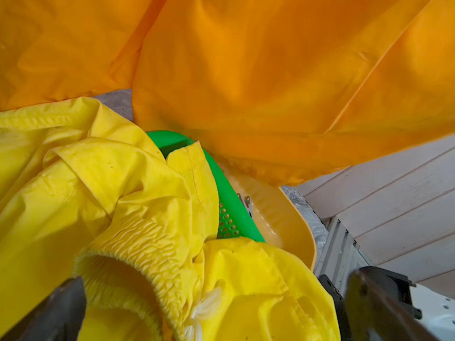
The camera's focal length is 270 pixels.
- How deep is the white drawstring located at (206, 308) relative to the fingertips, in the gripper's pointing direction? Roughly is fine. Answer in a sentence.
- The approach-axis offset between the TCP and the white drawstring located at (206, 308) is 0.08 metres.
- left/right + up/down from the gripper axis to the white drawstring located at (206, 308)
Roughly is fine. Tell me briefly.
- Move the gripper 0.01 metres left and 0.15 metres down.
